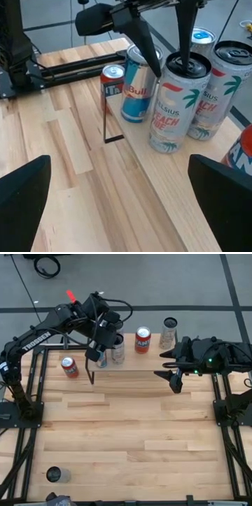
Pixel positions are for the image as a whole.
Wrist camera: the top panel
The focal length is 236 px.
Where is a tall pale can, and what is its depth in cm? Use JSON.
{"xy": [174, 99], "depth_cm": 28.4}
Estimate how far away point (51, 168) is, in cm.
52.9
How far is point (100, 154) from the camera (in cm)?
55.3
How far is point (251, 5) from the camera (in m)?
2.90
